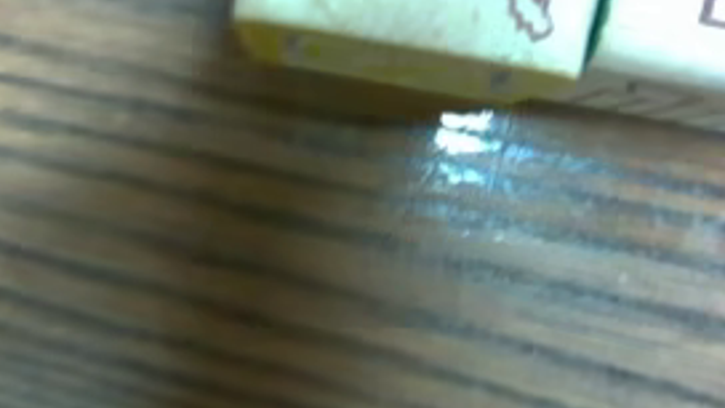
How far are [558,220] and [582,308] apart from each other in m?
0.011

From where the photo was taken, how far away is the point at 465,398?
0.108m

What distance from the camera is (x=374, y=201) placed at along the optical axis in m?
0.107

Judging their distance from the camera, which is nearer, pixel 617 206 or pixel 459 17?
pixel 459 17

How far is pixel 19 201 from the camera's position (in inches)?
4.09

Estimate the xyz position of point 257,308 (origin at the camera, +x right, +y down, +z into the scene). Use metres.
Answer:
(-0.013, 0.013, 0.106)

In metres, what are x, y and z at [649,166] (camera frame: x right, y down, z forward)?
(0.032, -0.004, 0.109)

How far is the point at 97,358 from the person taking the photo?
0.105m

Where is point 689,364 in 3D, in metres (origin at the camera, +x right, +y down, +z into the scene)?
(0.038, 0.019, 0.110)

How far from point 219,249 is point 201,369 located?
1.5cm

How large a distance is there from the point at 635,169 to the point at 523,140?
0.013 m

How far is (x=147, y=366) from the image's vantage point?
0.347 ft

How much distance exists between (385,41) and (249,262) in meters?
0.040

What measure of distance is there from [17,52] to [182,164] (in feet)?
0.082

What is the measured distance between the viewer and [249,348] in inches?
4.19

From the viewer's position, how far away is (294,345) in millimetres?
107

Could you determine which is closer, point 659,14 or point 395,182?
point 659,14

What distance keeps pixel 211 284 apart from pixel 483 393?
0.117 feet

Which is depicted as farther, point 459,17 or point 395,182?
point 395,182

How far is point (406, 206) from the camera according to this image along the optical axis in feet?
0.352

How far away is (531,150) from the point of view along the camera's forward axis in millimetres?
108
